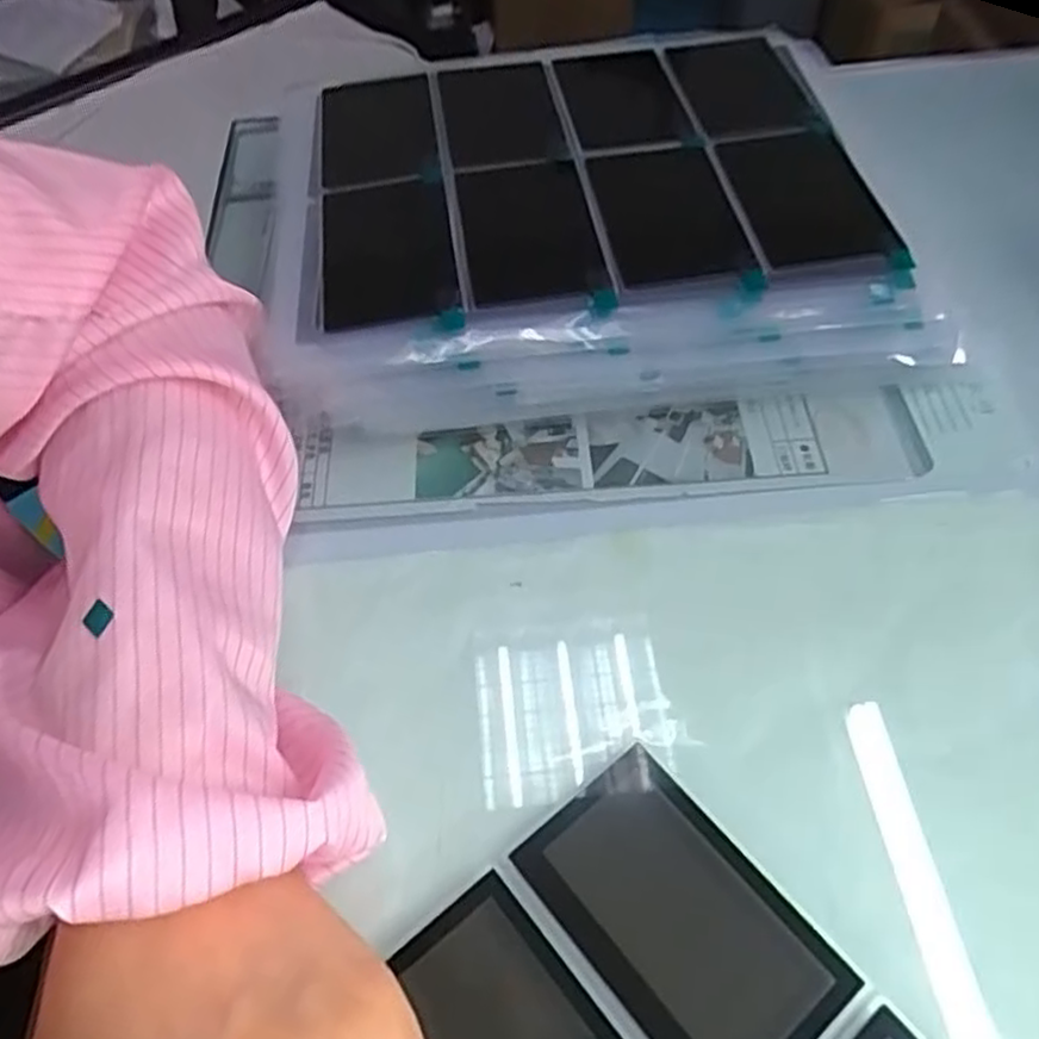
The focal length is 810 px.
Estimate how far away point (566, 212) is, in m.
0.349
